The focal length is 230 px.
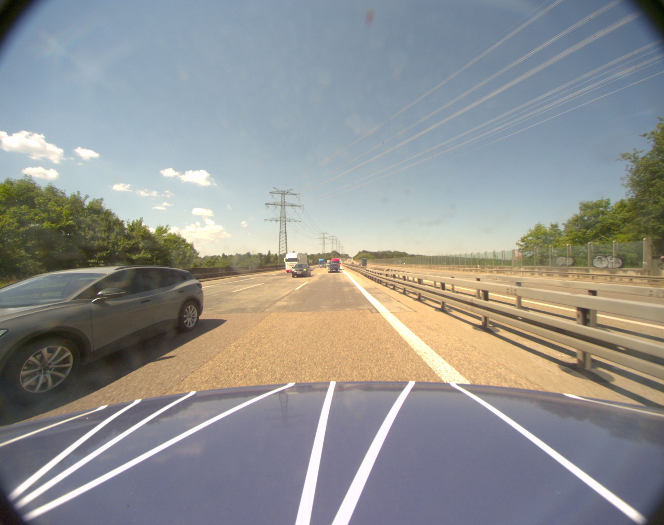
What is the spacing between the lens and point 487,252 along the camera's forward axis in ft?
126

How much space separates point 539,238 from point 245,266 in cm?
4523

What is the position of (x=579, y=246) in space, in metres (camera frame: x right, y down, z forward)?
(27.93, -2.12, 26.44)

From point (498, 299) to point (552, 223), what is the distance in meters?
44.4

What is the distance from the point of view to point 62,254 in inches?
845

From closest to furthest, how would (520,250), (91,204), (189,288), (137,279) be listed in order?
1. (137,279)
2. (189,288)
3. (91,204)
4. (520,250)

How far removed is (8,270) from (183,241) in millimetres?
15233

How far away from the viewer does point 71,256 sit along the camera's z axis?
19603 mm

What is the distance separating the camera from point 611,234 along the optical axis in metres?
24.5

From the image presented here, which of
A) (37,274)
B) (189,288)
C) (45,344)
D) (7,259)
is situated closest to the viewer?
(45,344)

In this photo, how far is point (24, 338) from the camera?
8.78 ft

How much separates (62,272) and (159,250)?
22.8 ft

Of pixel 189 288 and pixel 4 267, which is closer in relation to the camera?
pixel 189 288

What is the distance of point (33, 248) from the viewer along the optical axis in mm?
18590

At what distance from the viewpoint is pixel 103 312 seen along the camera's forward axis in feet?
11.6

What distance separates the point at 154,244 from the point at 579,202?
154 feet

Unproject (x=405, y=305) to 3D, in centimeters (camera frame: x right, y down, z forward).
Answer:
(274, 151, 880)

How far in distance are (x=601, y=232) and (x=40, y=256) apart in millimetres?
52115

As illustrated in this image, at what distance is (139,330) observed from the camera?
416 centimetres

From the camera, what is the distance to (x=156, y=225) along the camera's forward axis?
84.0ft

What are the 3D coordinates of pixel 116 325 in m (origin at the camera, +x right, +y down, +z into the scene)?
(-3.44, 0.97, 3.70)

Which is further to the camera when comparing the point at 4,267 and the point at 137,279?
the point at 4,267
